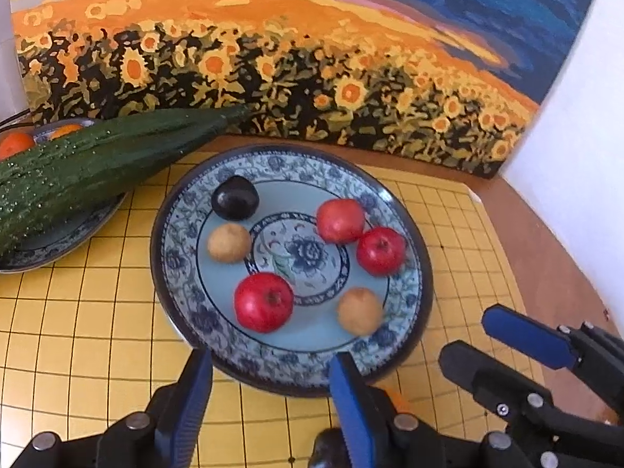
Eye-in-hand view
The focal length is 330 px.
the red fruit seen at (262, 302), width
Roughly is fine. approx. 3cm
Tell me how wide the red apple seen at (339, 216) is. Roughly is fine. approx. 3cm
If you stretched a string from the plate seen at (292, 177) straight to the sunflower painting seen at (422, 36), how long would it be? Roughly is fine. approx. 16cm
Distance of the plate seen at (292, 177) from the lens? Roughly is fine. approx. 23cm
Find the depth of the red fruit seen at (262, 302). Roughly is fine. approx. 15cm
